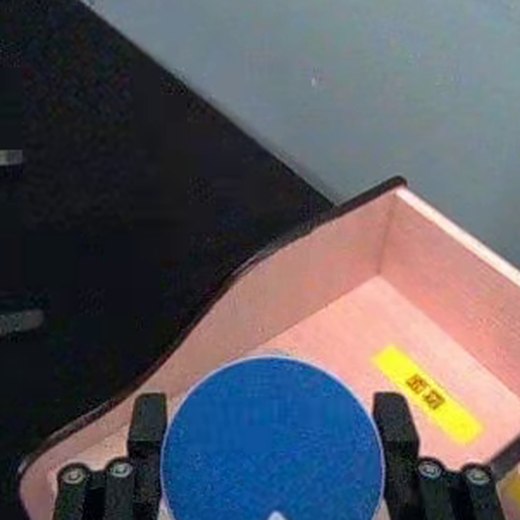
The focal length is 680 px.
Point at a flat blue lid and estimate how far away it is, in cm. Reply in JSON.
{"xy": [274, 455], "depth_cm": 14.3}
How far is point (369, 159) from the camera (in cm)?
44.8
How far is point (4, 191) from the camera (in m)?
0.499
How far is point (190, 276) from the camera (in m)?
0.438
